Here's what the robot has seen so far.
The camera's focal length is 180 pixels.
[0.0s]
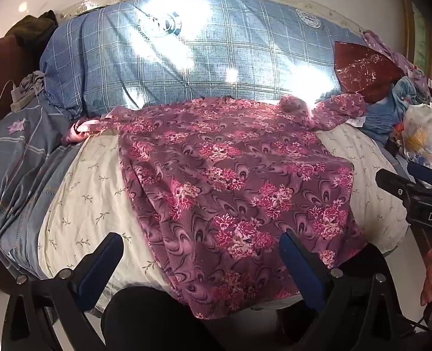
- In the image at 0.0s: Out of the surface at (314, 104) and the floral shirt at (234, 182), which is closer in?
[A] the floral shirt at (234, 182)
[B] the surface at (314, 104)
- A
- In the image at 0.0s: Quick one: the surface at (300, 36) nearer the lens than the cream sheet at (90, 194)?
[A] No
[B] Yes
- A
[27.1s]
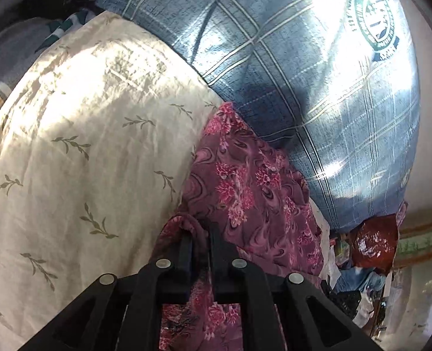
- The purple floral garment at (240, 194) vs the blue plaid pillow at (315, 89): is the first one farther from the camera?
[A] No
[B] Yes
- A
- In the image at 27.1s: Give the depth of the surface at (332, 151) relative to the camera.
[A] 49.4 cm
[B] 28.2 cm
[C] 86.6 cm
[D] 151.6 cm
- B
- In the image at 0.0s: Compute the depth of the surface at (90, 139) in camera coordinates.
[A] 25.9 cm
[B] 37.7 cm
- B
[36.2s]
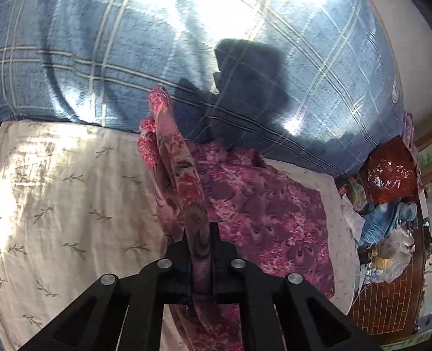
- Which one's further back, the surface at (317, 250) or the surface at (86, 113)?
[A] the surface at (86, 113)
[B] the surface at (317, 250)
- B
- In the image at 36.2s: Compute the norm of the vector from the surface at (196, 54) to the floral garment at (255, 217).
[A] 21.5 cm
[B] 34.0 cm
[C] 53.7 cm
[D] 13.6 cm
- A
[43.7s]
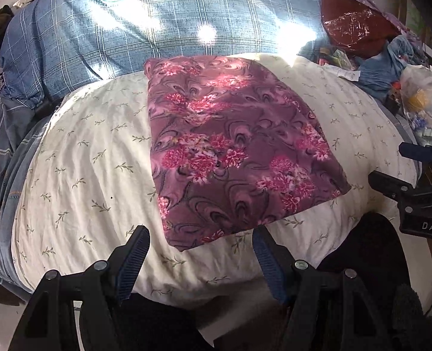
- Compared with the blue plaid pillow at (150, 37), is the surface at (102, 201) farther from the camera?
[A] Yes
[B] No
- B
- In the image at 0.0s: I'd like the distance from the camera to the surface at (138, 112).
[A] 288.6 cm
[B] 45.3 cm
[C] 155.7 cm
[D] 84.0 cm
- B
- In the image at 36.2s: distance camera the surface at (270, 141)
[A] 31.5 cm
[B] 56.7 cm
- A
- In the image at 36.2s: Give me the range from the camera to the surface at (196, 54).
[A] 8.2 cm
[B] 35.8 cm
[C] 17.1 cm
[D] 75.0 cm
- C
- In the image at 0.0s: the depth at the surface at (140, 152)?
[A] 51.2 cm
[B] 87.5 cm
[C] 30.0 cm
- C
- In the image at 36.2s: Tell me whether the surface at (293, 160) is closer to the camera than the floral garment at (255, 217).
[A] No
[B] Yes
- A
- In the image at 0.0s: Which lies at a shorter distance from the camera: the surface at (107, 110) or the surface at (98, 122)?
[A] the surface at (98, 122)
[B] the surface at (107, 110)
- A
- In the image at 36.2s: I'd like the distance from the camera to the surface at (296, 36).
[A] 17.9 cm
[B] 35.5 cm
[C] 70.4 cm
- A
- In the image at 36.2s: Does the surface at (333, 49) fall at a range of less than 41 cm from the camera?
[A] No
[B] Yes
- B
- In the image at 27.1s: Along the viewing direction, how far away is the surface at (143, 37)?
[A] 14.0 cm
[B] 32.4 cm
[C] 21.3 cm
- A
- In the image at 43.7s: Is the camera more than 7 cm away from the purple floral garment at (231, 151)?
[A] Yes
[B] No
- A
